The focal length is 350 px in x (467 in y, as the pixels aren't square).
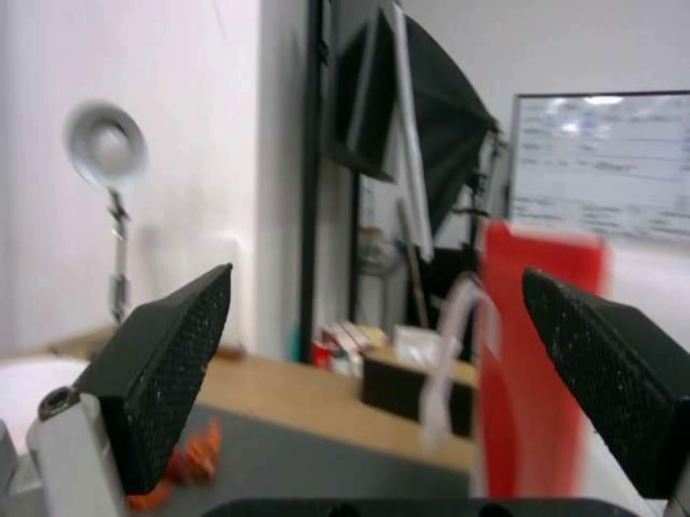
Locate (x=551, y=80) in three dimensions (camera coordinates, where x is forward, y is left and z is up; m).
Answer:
(2.242, -1.332, 0.873)

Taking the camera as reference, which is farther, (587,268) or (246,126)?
(246,126)

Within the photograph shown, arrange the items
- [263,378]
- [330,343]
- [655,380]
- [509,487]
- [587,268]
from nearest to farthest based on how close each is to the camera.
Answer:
[655,380] < [587,268] < [509,487] < [263,378] < [330,343]

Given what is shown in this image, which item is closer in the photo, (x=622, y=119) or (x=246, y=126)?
(x=246, y=126)

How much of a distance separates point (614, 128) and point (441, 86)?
161.1cm

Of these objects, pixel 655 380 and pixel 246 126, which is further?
pixel 246 126

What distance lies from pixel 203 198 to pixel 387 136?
0.764 meters

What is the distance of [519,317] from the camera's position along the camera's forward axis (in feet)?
0.644

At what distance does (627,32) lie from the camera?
2122mm

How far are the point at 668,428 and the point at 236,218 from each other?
88.8 cm

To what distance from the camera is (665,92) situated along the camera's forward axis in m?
2.058

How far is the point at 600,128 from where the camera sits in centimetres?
215.6

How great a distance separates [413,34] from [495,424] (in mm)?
1182

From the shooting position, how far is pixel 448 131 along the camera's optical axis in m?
1.257

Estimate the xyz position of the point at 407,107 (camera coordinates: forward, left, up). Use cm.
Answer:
(117.6, -20.7, 38.7)

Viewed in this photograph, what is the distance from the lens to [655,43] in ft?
6.837

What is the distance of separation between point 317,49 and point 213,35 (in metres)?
0.260

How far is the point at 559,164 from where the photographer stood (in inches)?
87.59

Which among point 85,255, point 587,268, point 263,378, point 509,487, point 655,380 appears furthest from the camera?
point 85,255

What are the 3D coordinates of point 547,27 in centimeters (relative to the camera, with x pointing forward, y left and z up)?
(223.6, -130.2, 113.1)

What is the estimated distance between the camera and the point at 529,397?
7.27 inches

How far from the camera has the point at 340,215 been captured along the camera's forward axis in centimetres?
132.8

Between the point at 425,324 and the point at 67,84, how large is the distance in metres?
2.299
